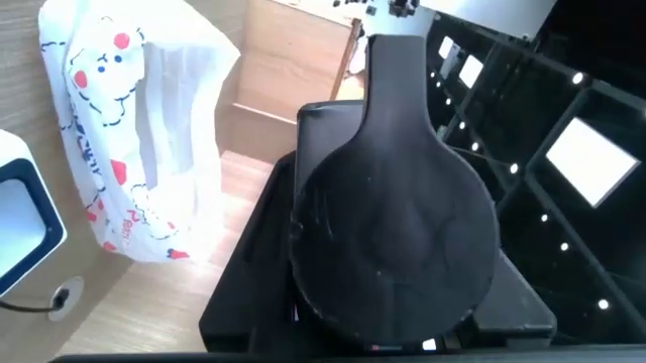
the packet at pixel (119, 131) depth value: 11.2 in
lens-to-pixel (25, 93) distance: 11.1 in
pixel (86, 41) z distance from camera: 10.5 in
pixel (167, 142) distance from viewpoint: 19.2 in
camera-to-pixel (244, 127) distance: 34.3 in
